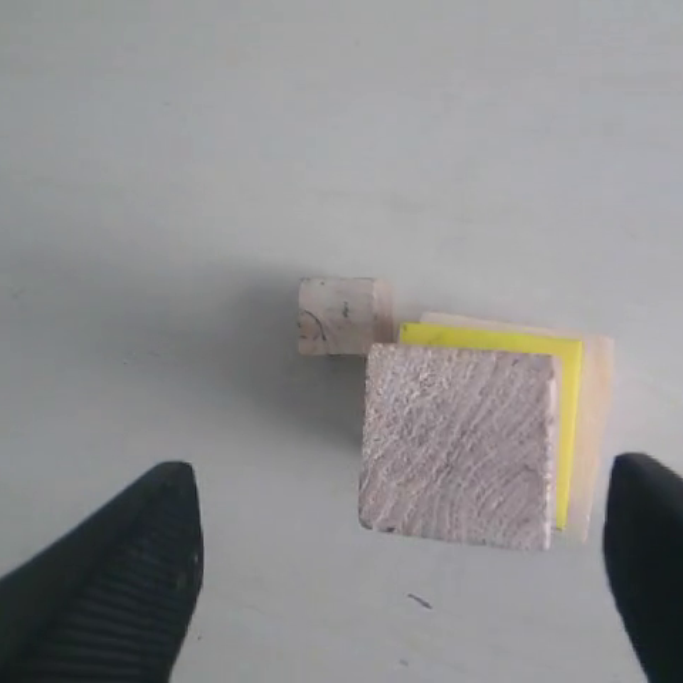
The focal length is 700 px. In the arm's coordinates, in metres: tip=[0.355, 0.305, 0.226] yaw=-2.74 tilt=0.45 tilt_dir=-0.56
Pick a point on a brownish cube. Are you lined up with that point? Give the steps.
Brownish cube: at (463, 444)
Going straight down, the gripper lands at: (457, 448)
Error right in the image ≈ 0.002 m
Error up in the image ≈ 0.001 m
Image right, in the arm's axes = (cos(yaw), sin(yaw)) = (cos(-2.74), sin(-2.74)) = (-0.920, -0.391)
Image up, in the arm's axes = (-sin(yaw), cos(yaw)) = (0.391, -0.920)
Move = error right * image right + error up * image up = 0.002 * (-0.920, -0.391) + 0.001 * (0.391, -0.920) = (-0.001, -0.002) m
Target = tip + move = (0.355, 0.305) + (-0.001, -0.002) = (0.354, 0.303) m
Length of the move = sqrt((-0.001)^2 + (-0.002)^2) = 0.002 m
Lined up (within 0.02 m)? 0.002 < 0.02, so yes
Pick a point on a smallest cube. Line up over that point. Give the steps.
Smallest cube: at (343, 313)
Going straight down, the gripper lands at: (457, 448)
Error right in the image ≈ -0.083 m
Error up in the image ≈ 0.034 m
Image right, in the arm's axes = (cos(yaw), sin(yaw)) = (cos(-2.74), sin(-2.74)) = (-0.920, -0.391)
Image up, in the arm's axes = (-sin(yaw), cos(yaw)) = (0.391, -0.920)
Move = error right * image right + error up * image up = -0.083 * (-0.920, -0.391) + 0.034 * (0.391, -0.920) = (0.090, 0.001) m
Target = tip + move = (0.355, 0.305) + (0.090, 0.001) = (0.445, 0.306) m
Length of the move = sqrt(0.090^2 + 0.001^2) = 0.090 m
Lined up before the move (within 0.02 m)? 0.090 >= 0.02, so no
